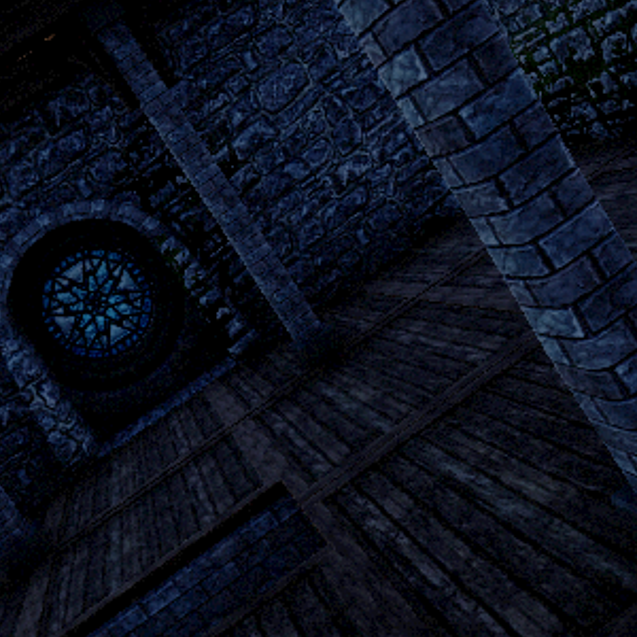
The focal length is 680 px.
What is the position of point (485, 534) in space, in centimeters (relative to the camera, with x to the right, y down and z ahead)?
(97, 130, 448)

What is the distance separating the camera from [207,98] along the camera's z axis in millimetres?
11102

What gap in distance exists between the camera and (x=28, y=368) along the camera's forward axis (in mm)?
10392

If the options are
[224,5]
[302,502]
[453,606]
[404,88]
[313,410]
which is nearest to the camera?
[404,88]

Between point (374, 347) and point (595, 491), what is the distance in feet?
14.7

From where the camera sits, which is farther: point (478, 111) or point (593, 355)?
point (593, 355)

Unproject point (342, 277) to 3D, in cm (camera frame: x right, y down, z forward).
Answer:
(34, -74, 1205)

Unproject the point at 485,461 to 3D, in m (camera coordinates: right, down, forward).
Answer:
(1.13, 1.00, 5.18)

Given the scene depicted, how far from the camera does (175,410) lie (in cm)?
1128

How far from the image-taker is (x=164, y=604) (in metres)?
6.32

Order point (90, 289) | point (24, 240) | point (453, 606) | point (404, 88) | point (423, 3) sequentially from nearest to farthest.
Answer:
1. point (423, 3)
2. point (404, 88)
3. point (453, 606)
4. point (24, 240)
5. point (90, 289)

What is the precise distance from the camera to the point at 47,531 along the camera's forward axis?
9.08 m

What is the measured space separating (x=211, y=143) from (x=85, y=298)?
11.8 ft

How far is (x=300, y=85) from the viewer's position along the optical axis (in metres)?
11.6

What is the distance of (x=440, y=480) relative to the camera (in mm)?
5269

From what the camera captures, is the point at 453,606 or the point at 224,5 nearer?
the point at 453,606

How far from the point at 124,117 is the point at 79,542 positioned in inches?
261

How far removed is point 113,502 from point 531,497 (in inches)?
235

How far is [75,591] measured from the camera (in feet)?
22.8

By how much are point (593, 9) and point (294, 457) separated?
7.45 metres

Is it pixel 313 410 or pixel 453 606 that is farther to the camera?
pixel 313 410

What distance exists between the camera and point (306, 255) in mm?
11827

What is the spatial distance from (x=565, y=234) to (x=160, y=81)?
661 centimetres
